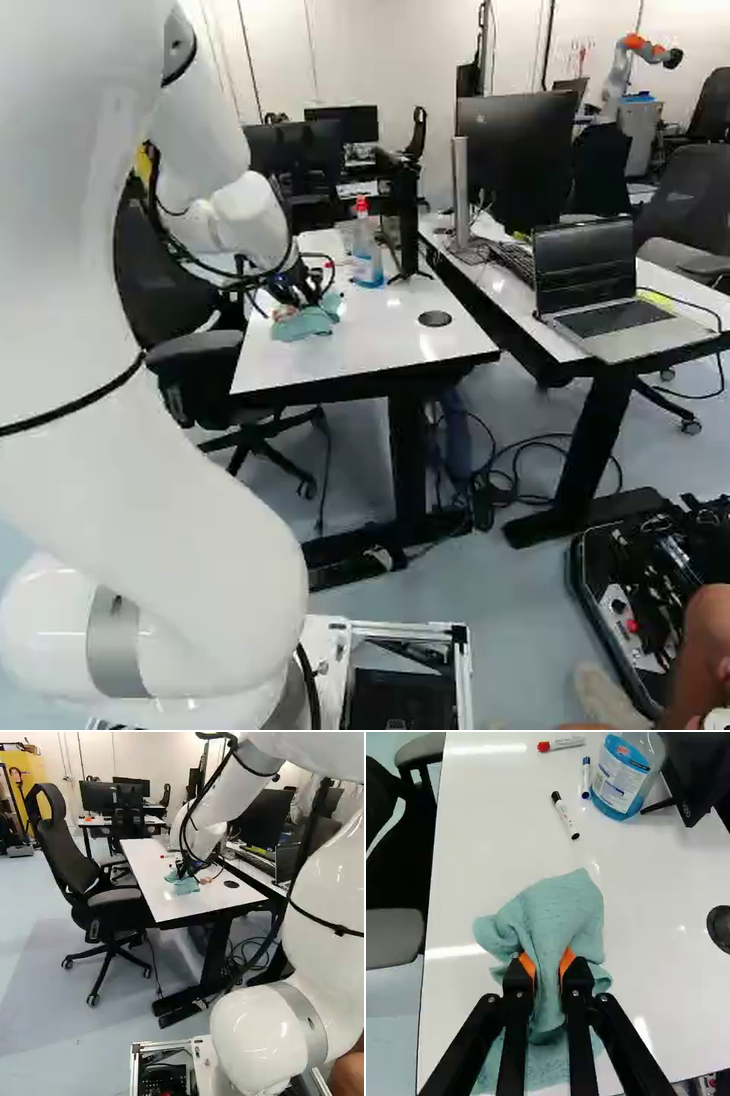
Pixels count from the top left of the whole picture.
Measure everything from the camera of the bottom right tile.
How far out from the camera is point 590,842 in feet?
1.183

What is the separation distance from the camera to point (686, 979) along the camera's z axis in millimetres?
272

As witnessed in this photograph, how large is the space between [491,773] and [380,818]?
418 millimetres

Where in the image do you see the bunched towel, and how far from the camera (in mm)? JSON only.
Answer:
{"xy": [555, 910], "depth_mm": 137}

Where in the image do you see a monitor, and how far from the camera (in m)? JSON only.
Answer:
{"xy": [713, 766], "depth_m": 0.270}

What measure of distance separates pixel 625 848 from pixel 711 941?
218mm

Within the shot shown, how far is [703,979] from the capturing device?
0.273 m

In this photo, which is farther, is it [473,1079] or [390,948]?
[390,948]

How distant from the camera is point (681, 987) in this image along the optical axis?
268mm

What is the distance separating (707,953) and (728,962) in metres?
0.036

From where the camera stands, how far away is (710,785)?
278 mm

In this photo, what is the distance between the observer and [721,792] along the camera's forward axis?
0.888 feet

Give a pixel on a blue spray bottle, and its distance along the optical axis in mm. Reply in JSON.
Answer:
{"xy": [621, 777], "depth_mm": 317}

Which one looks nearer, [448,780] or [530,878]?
[530,878]

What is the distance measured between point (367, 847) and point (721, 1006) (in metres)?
0.934

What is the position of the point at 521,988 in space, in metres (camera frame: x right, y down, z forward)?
(-0.018, 0.051, 0.120)

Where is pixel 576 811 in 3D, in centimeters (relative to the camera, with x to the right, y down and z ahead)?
(5.9, -21.3, 38.9)

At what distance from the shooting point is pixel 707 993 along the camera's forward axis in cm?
26.5

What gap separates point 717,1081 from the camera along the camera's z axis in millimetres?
728

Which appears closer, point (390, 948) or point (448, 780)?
point (390, 948)
